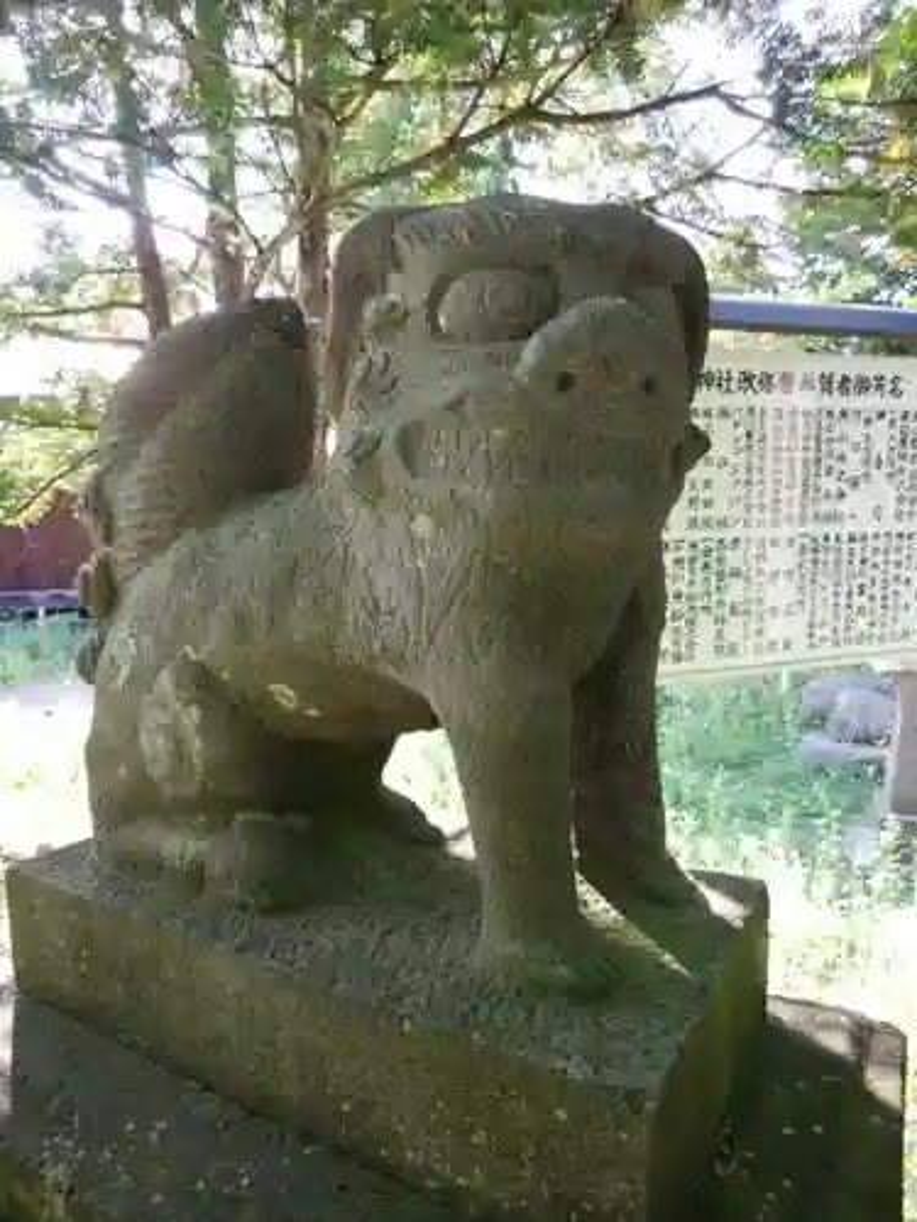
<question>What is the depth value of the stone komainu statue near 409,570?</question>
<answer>1461 millimetres</answer>
